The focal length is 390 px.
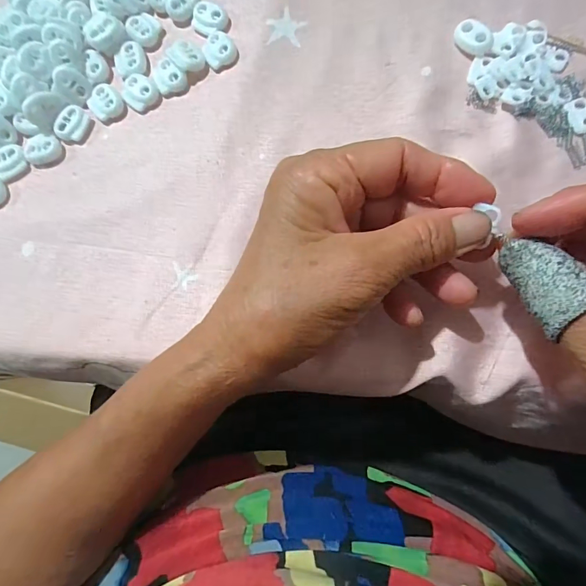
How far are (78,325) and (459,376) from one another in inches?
8.09

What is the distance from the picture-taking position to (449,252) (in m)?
0.154

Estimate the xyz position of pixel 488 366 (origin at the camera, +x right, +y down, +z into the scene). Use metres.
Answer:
(0.097, 0.036, 0.192)

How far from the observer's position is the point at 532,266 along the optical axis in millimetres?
151

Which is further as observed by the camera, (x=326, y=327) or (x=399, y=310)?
(x=399, y=310)

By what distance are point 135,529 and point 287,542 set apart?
0.090 metres

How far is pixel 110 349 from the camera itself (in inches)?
8.49

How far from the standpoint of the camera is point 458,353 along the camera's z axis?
0.187 m

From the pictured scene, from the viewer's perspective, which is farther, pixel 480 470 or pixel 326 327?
pixel 480 470

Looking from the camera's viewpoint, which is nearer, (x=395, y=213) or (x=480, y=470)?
(x=395, y=213)

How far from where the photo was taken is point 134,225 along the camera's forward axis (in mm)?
222

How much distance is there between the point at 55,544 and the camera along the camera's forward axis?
18.5 centimetres

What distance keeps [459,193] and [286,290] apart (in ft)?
0.274

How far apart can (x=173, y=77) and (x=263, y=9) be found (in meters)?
0.069

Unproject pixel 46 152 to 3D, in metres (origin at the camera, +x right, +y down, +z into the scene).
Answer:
(-0.148, -0.084, 0.232)

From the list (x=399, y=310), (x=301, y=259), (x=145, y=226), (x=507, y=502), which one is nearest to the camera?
(x=301, y=259)

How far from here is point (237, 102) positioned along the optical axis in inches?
8.93

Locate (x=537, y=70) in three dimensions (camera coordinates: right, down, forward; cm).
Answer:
(13.0, -11.8, 20.5)

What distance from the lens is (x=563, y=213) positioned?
141 millimetres

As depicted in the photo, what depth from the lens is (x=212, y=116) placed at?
0.228 meters

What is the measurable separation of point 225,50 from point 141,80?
0.053 m

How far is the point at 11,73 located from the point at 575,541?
1.490 ft

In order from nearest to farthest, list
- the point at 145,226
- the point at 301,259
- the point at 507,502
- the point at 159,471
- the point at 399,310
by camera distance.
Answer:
the point at 301,259, the point at 399,310, the point at 159,471, the point at 145,226, the point at 507,502
